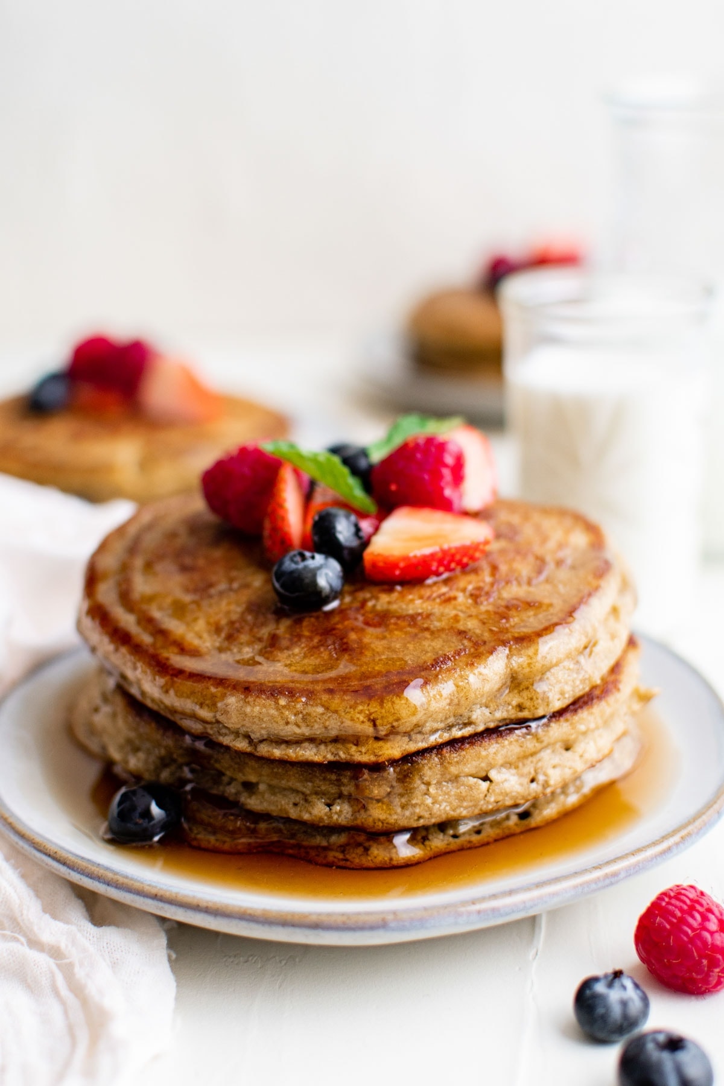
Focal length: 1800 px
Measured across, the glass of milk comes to 53 mm.
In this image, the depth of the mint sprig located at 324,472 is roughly 395 mm.
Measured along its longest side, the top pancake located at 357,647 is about 109 mm.
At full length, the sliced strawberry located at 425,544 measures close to 28 mm.
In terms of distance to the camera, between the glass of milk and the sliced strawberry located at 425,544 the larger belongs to the glass of milk.
